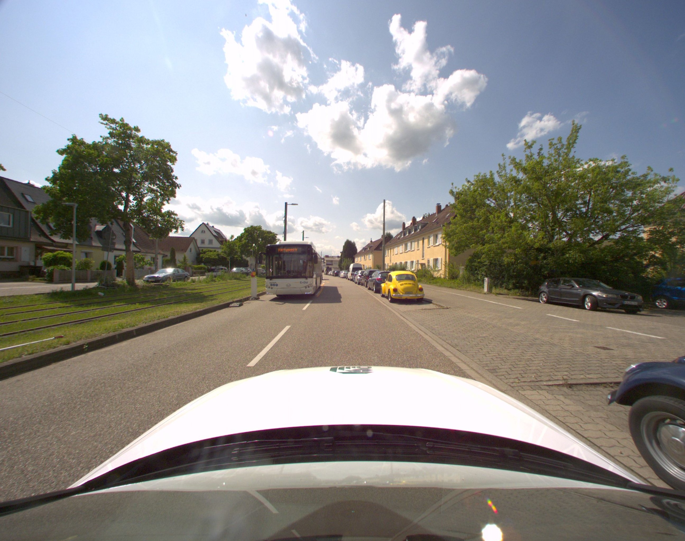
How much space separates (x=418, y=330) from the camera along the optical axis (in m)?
6.52

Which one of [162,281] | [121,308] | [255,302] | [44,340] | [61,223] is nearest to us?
[44,340]

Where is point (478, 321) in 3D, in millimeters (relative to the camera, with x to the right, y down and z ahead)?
(3672, 1453, 7187)

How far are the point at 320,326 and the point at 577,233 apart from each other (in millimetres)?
14109

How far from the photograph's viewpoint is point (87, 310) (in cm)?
953

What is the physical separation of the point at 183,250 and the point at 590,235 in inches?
2286

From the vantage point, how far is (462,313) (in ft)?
28.0

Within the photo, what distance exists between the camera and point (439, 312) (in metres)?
8.82

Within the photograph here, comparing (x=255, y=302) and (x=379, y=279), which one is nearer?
(x=255, y=302)

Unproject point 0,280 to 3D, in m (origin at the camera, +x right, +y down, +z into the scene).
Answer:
(-28.80, 0.95, 21.27)

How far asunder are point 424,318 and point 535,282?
1216 centimetres

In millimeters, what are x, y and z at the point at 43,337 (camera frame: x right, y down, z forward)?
(-6852, 1519, 5777)

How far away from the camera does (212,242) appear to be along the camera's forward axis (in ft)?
216

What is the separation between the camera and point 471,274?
21600mm

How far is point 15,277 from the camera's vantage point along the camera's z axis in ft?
74.7

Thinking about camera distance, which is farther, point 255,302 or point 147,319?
point 255,302

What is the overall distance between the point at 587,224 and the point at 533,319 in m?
8.75

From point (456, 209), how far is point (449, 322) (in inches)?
610

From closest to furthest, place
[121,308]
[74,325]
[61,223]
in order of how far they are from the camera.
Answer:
1. [74,325]
2. [121,308]
3. [61,223]

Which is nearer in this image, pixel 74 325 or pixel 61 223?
pixel 74 325

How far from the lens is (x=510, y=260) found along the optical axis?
14.4 metres

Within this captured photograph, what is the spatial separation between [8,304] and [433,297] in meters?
18.3

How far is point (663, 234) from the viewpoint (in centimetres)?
1354
